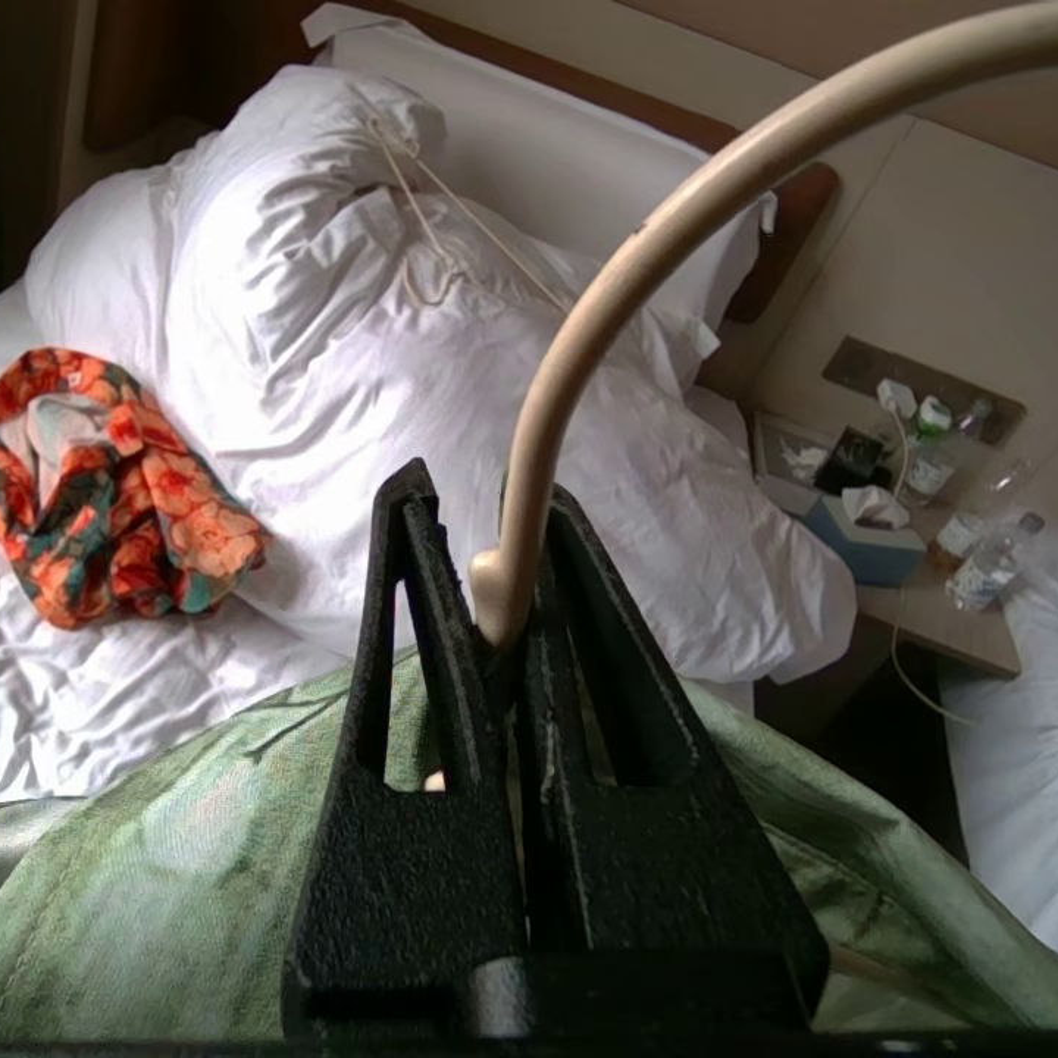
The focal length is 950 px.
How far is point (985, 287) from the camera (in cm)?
158.9
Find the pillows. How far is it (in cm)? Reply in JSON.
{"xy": [381, 304], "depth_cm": 104.4}
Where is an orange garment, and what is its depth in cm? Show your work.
Location: (103, 491)
Edges: (12, 571), (178, 431)
Size in pixels = √((178 - 12)² + (571 - 431)²) = 217 px
True size ≈ 23.5 cm
Distance from the camera = focal length × true size / size in pixels = 950 × 23.5 / 217 = 102.9 cm
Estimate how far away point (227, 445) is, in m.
1.06
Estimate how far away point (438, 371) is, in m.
1.01
